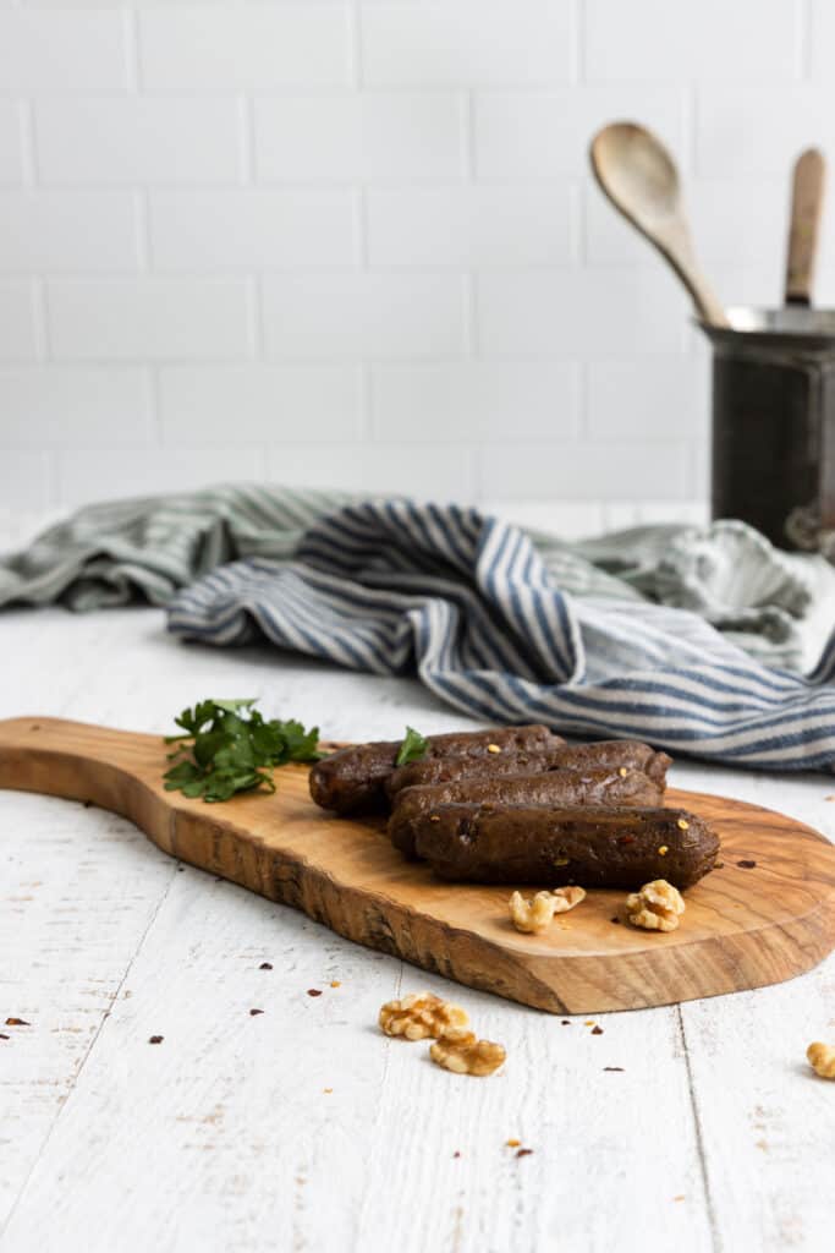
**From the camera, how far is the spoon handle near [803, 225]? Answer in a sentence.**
From where the picture was taken, the spoon handle near [803, 225] is about 1501 millimetres away.

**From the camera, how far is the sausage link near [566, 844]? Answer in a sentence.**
From where the picture was taken, the sausage link near [566, 844] is about 842 millimetres away.

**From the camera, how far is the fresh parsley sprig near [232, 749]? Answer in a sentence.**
From where the picture was taken, the fresh parsley sprig near [232, 749] is about 960 millimetres away.

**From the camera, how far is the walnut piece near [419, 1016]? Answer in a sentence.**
From where the picture was taken, the walnut piece near [419, 1016] is about 804 millimetres away.

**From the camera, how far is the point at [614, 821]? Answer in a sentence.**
From where the picture was taken, the point at [614, 821] is about 844 millimetres away.

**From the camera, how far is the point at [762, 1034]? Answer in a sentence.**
From where the picture was taken, the point at [762, 1034] is about 800 millimetres away.

